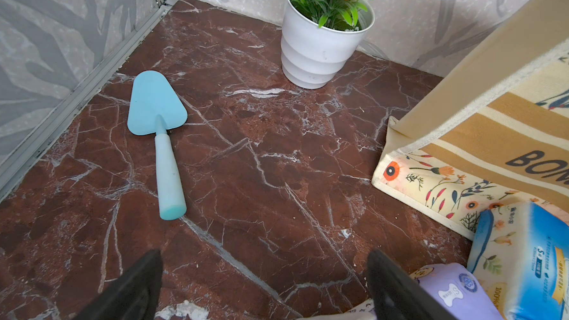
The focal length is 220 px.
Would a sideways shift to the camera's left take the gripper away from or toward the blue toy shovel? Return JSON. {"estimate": "toward"}
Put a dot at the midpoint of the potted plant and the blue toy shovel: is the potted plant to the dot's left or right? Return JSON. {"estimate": "right"}
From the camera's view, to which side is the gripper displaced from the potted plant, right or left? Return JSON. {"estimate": "left"}
